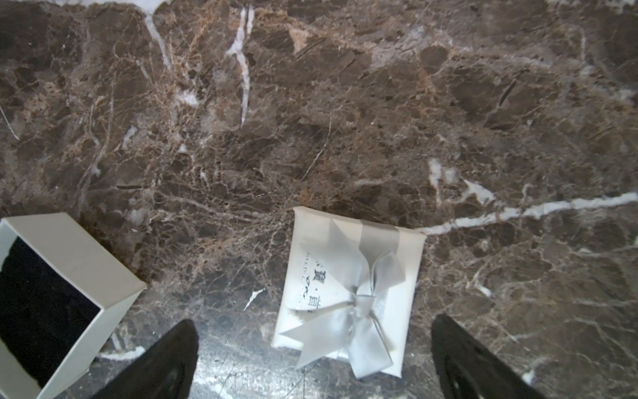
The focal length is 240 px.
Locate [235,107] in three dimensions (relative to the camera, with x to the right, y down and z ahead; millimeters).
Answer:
(-55, -56, 153)

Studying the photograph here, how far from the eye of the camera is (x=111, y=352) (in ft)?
0.513

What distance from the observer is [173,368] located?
0.265ft

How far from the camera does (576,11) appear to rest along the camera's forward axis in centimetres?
14.7

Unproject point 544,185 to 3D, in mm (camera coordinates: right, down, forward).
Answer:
(136, -8, 148)

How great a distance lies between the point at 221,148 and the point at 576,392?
0.257 m

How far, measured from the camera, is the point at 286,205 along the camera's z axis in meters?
0.153

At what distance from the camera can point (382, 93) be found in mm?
150

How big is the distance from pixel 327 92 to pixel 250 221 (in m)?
0.091

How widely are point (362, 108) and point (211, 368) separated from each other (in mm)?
183

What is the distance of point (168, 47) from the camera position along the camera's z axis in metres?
0.153

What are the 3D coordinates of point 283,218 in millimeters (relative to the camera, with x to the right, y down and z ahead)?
(-23, 11, 153)

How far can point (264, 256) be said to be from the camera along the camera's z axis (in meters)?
0.153

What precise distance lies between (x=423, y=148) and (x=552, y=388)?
0.507 feet

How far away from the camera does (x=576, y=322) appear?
149 millimetres

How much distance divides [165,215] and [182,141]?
46 mm

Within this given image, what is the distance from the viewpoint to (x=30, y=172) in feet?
0.513

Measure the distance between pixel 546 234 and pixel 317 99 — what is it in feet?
0.523
